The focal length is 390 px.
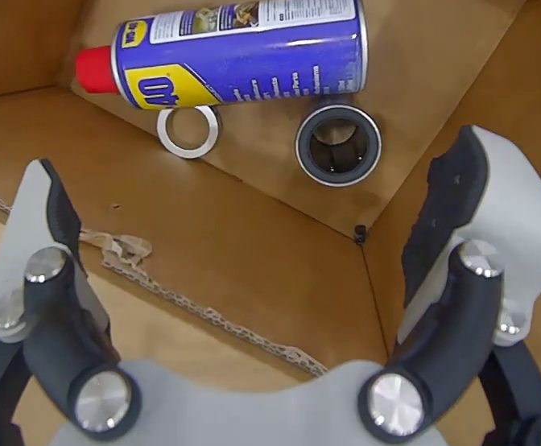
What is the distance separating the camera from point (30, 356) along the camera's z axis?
0.240ft

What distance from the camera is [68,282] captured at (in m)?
0.083

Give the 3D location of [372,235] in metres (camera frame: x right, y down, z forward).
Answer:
(0.079, 0.010, 0.322)

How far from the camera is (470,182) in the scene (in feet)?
0.287

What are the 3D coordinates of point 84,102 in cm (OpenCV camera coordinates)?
(-15.4, -9.5, 29.4)

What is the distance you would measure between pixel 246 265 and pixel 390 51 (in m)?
0.181

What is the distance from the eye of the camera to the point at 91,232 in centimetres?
18.9

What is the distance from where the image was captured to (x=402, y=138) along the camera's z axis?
0.962 feet

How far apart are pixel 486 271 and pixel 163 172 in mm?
232

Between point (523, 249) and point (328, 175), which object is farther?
point (328, 175)

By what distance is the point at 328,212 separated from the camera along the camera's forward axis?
1.072 feet

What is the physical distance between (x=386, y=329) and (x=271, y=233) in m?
0.094

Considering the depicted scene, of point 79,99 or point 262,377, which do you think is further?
point 79,99

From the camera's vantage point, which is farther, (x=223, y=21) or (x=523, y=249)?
(x=223, y=21)

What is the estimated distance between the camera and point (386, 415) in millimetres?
62

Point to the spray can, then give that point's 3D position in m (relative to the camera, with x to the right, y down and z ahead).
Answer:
(245,50), at (-0.017, -0.100, 0.212)

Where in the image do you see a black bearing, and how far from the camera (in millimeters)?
(336,147), 258 millimeters

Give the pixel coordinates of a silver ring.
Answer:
(187, 131)

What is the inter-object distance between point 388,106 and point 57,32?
0.253 m

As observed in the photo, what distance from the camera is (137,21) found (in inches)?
8.82
